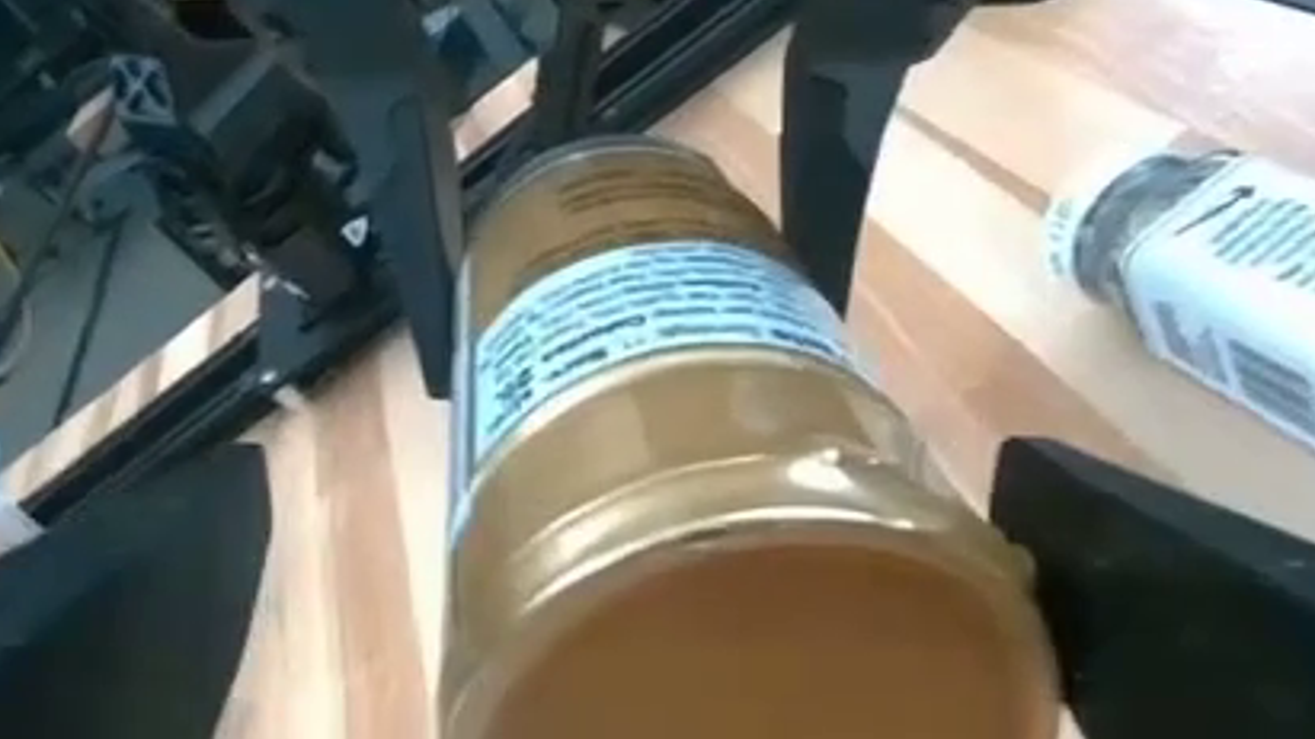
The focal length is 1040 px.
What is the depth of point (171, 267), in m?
3.749
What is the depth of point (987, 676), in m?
0.090
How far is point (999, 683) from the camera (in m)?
0.091
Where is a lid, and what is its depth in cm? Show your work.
Position in the image: (785, 718)
Opposite edges: (503, 700), (1054, 700)
Apparent span = 1054 - 503 = 551 px
Physical span ≈ 4.9 cm
Depth = focal length × physical span / apparent span = 1040 × 4.9 / 551 = 9.2 cm
